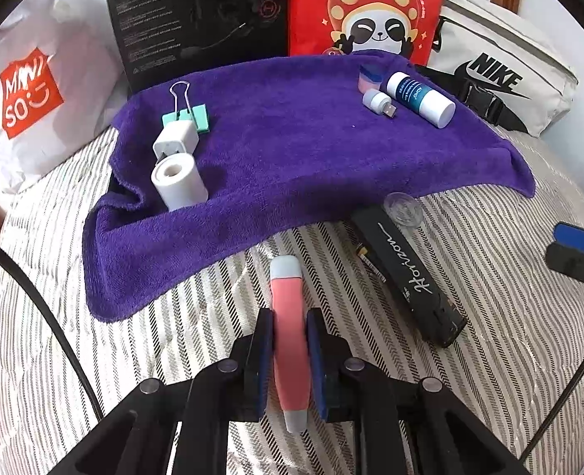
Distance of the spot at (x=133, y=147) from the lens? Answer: ~6 inches
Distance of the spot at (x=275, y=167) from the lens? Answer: ~7 inches
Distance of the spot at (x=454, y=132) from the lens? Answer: ~9 inches
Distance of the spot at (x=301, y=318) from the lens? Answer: ~4 inches
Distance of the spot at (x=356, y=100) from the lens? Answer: ~10 inches
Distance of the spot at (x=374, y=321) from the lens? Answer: ~5 inches
